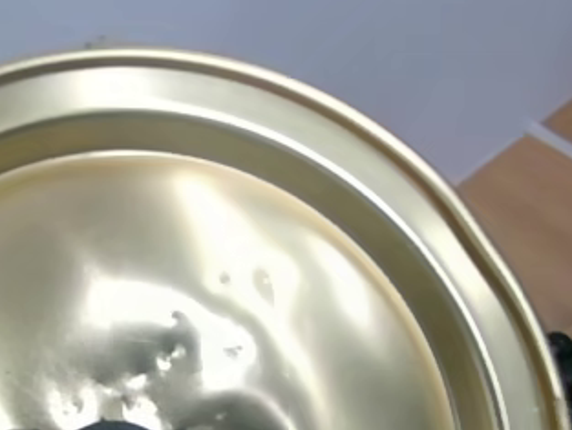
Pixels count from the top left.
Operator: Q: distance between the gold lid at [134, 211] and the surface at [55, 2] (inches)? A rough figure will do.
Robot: 7 inches.
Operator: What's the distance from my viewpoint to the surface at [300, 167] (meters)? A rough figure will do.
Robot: 0.15 meters.
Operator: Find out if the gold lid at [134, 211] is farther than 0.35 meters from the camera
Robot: Nope.
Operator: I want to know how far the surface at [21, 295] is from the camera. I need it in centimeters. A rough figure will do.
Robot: 14 centimeters.
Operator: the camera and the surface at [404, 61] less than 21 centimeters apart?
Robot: Nope.
